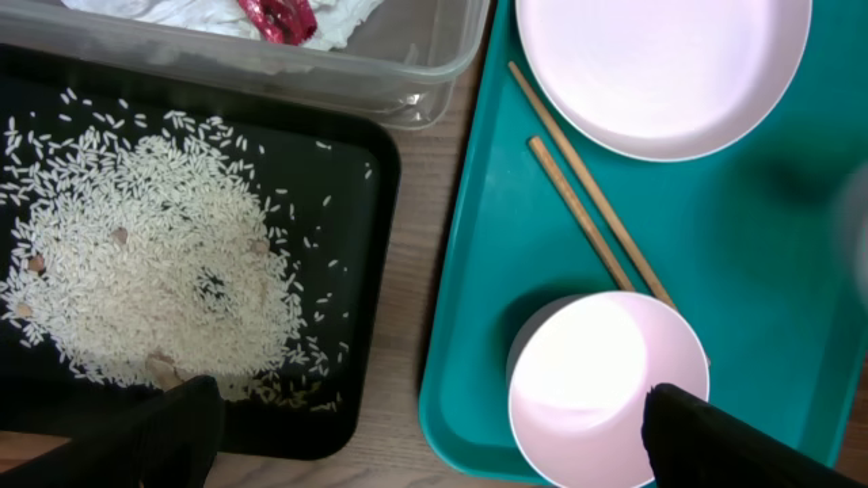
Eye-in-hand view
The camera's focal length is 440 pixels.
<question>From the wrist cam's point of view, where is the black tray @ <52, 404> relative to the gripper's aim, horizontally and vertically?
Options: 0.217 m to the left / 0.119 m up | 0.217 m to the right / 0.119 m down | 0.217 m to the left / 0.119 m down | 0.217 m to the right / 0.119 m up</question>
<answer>0.217 m to the left / 0.119 m down</answer>
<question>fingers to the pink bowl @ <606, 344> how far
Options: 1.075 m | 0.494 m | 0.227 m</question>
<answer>0.227 m</answer>
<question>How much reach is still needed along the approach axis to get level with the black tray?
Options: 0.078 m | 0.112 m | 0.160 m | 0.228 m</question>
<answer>0.112 m</answer>
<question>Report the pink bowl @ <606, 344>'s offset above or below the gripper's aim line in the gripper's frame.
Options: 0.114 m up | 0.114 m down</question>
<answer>0.114 m down</answer>
